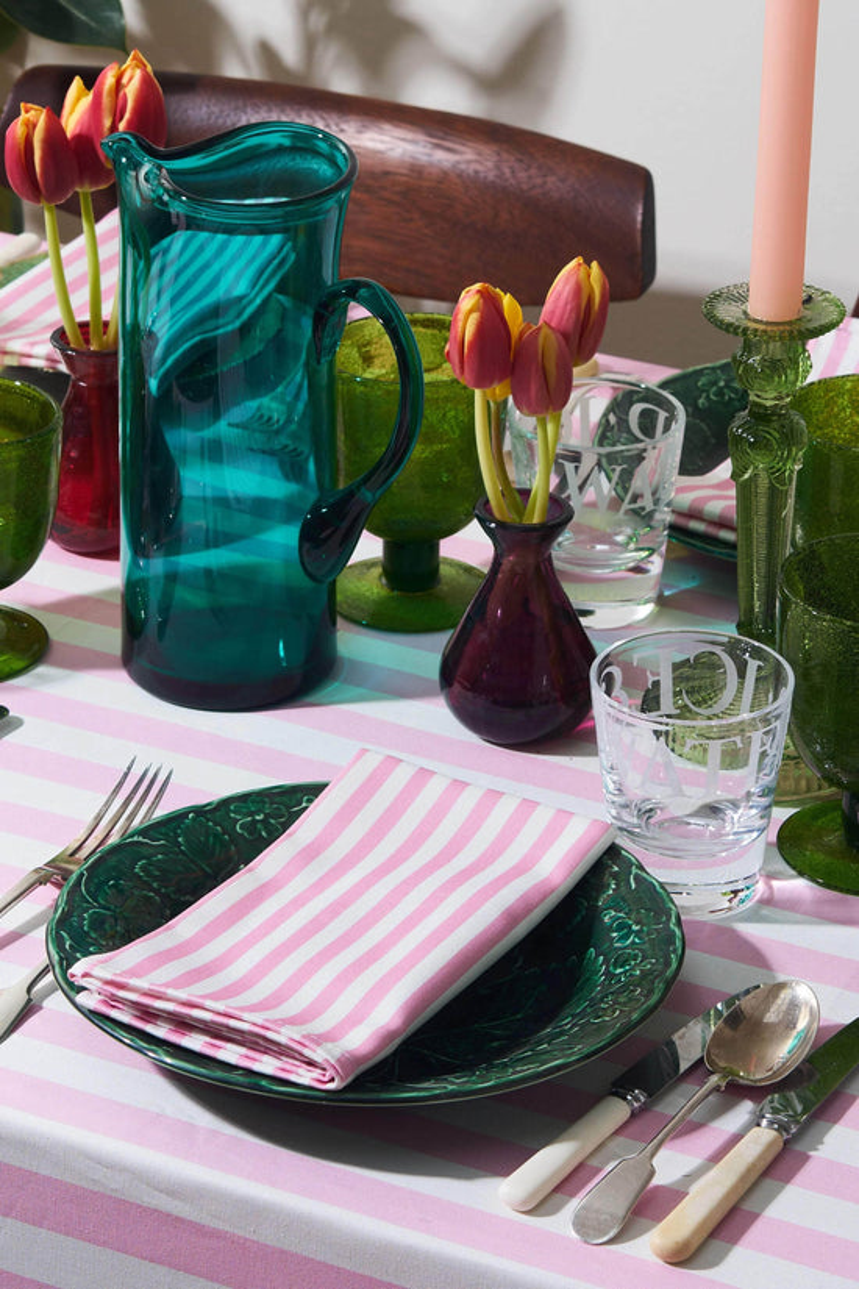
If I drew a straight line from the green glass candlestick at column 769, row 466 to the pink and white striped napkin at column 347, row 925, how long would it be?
27.8 cm
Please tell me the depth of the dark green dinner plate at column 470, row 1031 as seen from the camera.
89.9 cm
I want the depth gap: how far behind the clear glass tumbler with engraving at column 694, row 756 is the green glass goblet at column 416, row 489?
20.3 cm
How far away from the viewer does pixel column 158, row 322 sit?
102.7 cm
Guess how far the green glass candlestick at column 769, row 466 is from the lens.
105.1 cm
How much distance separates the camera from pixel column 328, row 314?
103.4 cm
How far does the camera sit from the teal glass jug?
103.0 cm
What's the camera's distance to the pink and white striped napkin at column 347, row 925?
91.6 cm
